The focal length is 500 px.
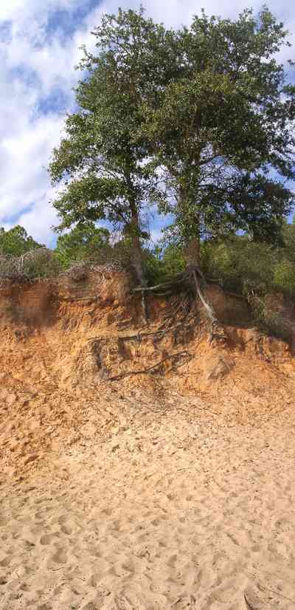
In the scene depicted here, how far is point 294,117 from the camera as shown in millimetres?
14148

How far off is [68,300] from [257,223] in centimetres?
556

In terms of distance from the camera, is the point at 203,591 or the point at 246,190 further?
the point at 246,190

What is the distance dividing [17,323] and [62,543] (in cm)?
725

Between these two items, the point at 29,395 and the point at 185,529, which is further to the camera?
the point at 29,395

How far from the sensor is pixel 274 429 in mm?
10414

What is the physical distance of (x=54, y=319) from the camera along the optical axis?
13039 millimetres

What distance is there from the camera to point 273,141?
14094 millimetres

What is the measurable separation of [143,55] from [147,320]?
276 inches

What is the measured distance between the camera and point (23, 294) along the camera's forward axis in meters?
13.0

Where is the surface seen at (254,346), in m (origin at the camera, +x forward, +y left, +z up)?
(13.12, -2.83, -1.10)

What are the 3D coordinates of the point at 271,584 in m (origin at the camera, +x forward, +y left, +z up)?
(5.27, -1.31, -2.95)

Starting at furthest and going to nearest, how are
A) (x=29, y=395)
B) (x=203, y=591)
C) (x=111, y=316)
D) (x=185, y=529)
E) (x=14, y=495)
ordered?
(x=111, y=316), (x=29, y=395), (x=14, y=495), (x=185, y=529), (x=203, y=591)

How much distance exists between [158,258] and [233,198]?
3103 mm

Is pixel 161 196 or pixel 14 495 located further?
pixel 161 196

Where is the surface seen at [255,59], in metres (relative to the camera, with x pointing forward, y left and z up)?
(13.69, -2.97, 6.74)

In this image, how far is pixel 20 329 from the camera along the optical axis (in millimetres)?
12562

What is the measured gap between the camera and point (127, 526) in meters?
6.75

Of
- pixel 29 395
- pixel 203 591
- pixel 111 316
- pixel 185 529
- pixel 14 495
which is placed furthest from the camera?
pixel 111 316

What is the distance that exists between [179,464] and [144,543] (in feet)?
8.81

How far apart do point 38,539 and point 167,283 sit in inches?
330

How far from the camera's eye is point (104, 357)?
12.0 meters

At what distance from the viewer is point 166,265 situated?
50.2ft
